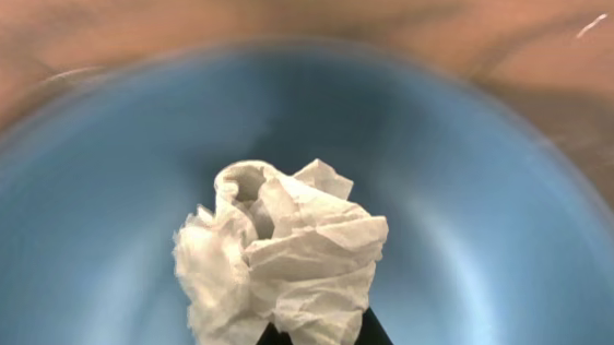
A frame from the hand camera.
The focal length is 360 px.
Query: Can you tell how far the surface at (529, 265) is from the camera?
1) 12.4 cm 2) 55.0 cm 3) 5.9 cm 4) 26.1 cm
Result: 1
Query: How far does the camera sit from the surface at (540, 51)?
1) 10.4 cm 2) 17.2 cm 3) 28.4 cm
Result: 2
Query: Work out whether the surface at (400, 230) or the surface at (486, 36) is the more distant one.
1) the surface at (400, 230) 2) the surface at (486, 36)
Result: 2
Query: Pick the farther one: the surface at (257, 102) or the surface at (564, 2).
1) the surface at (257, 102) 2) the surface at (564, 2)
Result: 2
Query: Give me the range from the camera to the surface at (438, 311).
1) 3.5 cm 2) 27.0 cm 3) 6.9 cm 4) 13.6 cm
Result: 4
